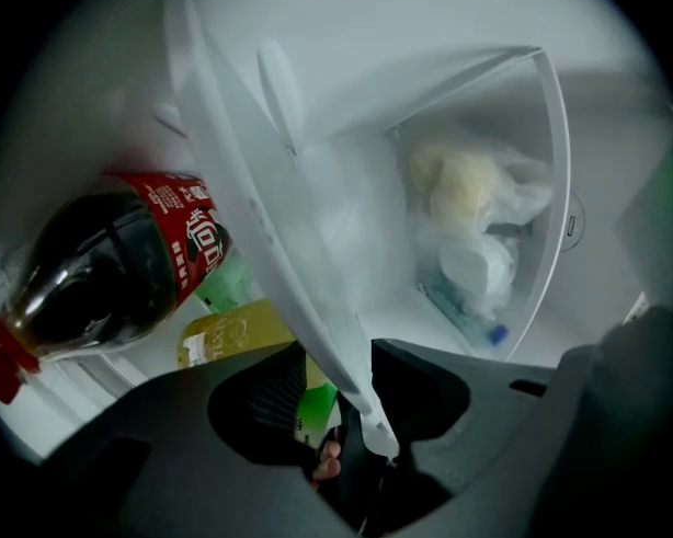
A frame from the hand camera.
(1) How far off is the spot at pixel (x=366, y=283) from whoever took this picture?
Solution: The estimated depth of the spot at pixel (x=366, y=283) from the camera is 39.5 centimeters.
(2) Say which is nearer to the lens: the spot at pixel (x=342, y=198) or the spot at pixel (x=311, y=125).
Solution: Of the spot at pixel (x=342, y=198) and the spot at pixel (x=311, y=125), the one in front from the camera's view is the spot at pixel (x=311, y=125).
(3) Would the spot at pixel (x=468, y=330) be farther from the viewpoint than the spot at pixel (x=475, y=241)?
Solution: yes
